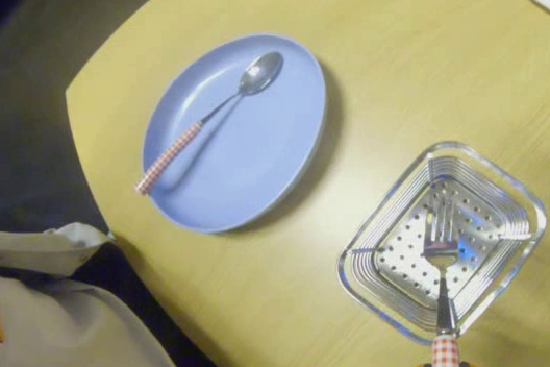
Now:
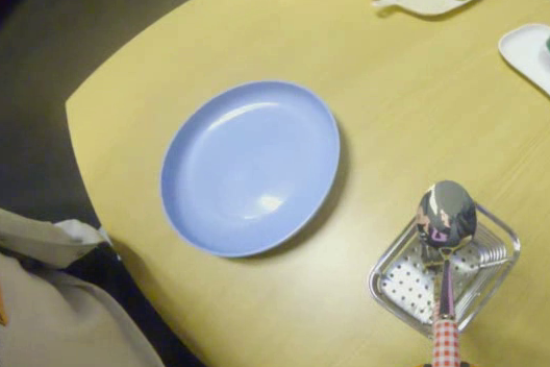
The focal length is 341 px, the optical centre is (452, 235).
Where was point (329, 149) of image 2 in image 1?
[315, 104]
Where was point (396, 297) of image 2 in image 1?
[397, 275]
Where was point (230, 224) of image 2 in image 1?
[214, 197]
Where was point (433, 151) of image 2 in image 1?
[446, 95]
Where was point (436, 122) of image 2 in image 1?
[447, 64]
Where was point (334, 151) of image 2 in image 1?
[320, 105]
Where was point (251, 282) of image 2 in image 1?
[240, 257]
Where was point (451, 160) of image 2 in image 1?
[467, 105]
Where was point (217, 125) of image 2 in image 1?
[199, 89]
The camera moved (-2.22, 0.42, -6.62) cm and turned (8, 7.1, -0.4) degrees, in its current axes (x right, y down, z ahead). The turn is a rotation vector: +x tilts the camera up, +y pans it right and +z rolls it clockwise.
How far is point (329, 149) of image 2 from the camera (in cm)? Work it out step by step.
Match in image 1: (315, 104)
Lens distortion: too large to triangulate
Depth ≈ 32.2 cm
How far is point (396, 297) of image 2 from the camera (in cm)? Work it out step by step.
Match in image 1: (397, 275)
Lens distortion: too large to triangulate
Depth ≈ 32.1 cm
